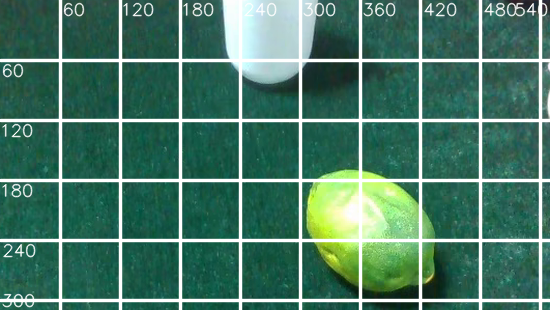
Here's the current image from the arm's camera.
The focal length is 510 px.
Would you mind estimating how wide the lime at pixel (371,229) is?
roughly 7.8 cm
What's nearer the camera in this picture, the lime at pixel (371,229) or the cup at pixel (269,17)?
The lime is nearer the lens.
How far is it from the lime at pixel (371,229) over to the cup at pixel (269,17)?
About 18.3 cm apart.
